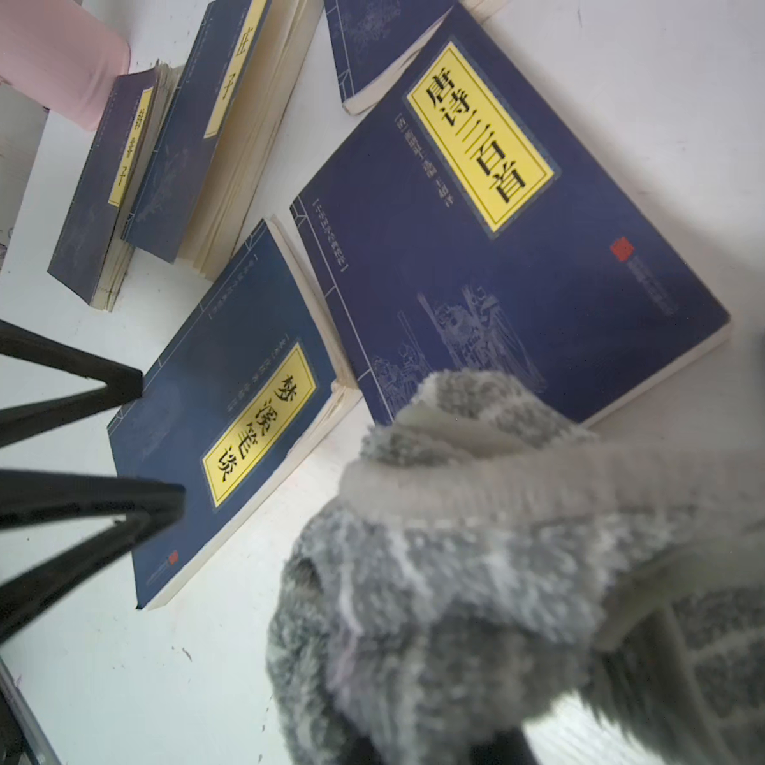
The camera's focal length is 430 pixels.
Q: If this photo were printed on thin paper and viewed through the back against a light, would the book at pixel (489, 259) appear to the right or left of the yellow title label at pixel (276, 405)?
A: left
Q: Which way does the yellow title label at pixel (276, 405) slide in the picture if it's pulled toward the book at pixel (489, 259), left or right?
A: right
